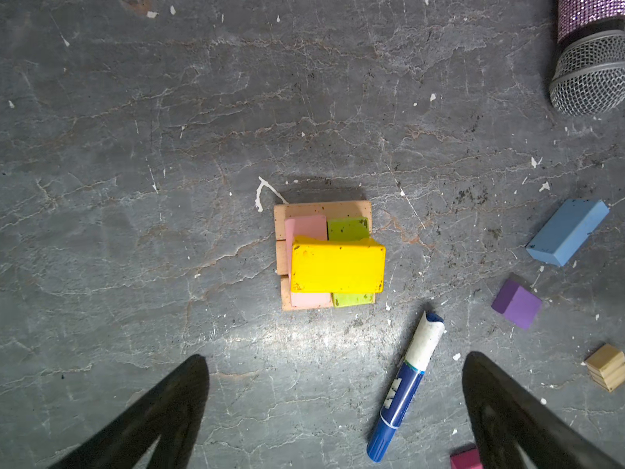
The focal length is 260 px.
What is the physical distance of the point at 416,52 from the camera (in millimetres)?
200

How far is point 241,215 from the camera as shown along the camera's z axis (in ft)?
0.69

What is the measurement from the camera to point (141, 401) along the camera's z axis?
74 mm

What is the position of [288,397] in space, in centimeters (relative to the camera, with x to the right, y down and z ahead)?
(-2.0, 13.0, 23.5)

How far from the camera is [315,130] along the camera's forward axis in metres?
0.20

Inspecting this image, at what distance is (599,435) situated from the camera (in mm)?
264

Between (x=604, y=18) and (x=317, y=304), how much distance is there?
28.6 centimetres

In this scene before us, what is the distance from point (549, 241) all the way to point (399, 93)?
178 mm

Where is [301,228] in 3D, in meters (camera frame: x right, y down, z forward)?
(-0.007, -0.004, 0.185)

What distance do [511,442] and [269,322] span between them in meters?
0.18

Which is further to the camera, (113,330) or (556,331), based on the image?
(556,331)

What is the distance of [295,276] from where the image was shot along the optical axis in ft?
0.52

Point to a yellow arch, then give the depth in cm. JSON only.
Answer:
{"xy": [337, 266], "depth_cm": 15.8}

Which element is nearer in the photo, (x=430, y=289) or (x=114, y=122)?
(x=114, y=122)

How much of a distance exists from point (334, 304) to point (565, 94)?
0.24 meters

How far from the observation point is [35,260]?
0.21 metres

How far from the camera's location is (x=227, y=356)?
22.7 cm
